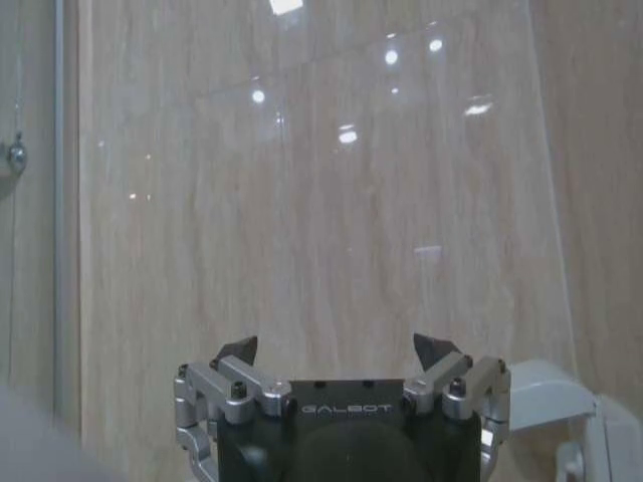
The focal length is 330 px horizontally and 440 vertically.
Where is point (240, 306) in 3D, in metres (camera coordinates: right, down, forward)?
(-0.152, 0.082, 0.580)

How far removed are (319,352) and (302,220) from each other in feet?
0.549

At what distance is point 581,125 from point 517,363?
241mm

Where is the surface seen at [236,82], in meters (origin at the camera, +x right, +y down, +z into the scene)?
(-0.169, -0.230, 0.616)

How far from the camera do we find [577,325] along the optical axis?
0.411 m

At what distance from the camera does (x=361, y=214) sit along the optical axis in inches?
20.63

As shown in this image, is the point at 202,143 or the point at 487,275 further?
the point at 202,143

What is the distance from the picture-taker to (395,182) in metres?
0.512

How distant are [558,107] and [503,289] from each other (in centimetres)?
19.4

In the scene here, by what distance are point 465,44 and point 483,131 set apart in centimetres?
10.8

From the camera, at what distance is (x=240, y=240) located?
583 millimetres

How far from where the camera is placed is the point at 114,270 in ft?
2.191

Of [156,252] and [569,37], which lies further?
[156,252]

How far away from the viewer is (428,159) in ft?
1.638

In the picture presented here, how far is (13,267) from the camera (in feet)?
2.353

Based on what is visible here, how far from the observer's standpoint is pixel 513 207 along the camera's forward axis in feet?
1.499

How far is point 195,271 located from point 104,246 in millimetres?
237

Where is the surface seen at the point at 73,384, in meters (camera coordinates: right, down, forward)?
(-0.526, 0.218, 0.673)

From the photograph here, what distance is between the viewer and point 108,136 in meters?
0.681

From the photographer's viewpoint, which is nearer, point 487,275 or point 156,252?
point 487,275

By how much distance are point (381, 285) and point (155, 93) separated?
21.61 inches
